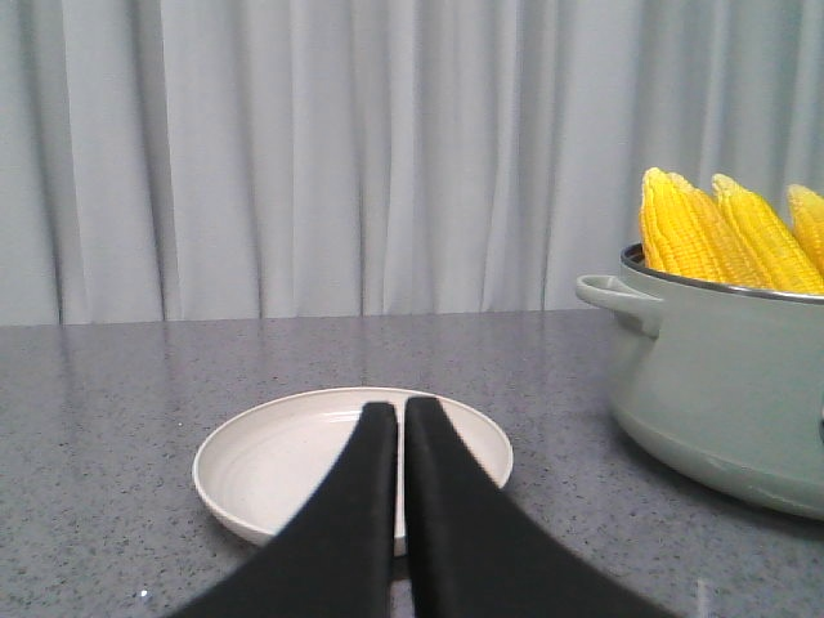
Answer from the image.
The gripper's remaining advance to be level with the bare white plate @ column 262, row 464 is 10 inches.
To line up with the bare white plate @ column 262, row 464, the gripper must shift left.
